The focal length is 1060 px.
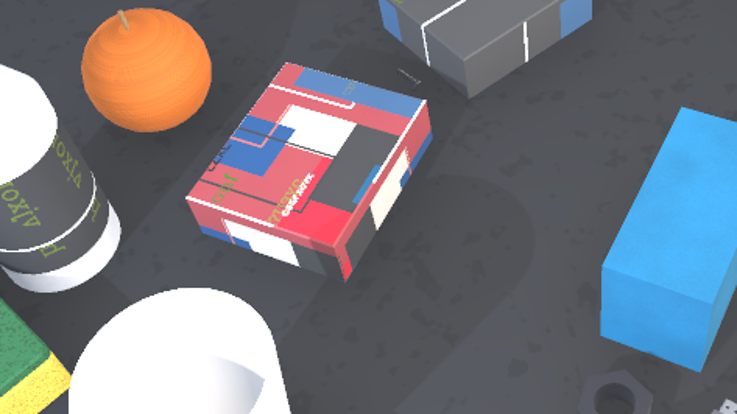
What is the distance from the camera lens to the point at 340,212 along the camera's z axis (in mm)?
456

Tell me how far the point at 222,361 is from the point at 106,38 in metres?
0.191

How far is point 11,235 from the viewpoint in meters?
0.458

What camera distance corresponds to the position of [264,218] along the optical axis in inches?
18.16

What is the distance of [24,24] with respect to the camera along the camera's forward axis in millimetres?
612

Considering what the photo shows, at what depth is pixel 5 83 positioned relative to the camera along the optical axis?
42.8 centimetres

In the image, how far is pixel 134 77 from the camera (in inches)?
19.73

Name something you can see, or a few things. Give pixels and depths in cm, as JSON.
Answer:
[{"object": "cup", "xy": [186, 405], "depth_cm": 40.6}, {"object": "box", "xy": [485, 5], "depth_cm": 52.1}]

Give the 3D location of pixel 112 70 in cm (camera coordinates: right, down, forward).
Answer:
(-11.8, -6.3, 50.3)

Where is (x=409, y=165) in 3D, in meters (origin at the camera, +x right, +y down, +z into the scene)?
(0.019, -0.019, 0.493)

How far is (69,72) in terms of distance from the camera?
0.581 meters

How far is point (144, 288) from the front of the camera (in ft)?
1.590
